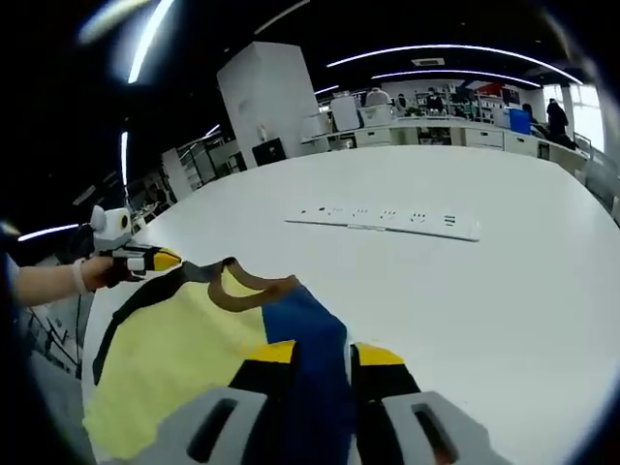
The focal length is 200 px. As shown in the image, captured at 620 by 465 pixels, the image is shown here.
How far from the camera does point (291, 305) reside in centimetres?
17.2

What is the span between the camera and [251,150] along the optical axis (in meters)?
2.585

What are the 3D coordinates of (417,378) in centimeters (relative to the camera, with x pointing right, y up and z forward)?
(6.1, -8.3, 10.0)

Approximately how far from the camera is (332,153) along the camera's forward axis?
805 mm

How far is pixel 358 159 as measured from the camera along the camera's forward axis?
60.2 cm

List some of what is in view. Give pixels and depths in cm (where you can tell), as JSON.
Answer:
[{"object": "flat white strip", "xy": [378, 215], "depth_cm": 27.6}, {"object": "garment", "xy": [184, 349], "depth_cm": 15.2}, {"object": "table", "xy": [504, 292]}]

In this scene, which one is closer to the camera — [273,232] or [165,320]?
[165,320]

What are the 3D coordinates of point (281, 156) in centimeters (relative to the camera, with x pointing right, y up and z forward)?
(-49.0, 112.4, 233.0)

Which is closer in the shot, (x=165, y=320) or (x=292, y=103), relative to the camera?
(x=165, y=320)

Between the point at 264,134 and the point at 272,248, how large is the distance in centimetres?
247.6

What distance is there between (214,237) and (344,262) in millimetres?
297

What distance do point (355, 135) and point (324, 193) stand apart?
1.811 meters

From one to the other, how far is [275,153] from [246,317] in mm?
2475

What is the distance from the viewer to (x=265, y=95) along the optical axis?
2.022 meters

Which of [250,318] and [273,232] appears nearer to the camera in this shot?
[250,318]

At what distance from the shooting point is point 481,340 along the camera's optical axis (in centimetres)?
10.0

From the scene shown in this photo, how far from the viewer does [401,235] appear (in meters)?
0.227

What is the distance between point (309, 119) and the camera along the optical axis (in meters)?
2.053
